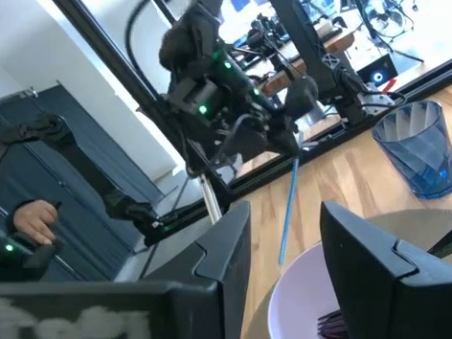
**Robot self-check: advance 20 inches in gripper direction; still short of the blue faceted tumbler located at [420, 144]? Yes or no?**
No

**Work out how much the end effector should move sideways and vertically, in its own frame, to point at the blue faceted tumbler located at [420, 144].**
Go 7.1 inches right and 2.1 inches down.

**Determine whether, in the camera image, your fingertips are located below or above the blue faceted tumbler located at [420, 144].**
The fingertips appear below the blue faceted tumbler located at [420, 144] in the camera image.

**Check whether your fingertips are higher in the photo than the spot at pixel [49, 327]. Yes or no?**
Yes.

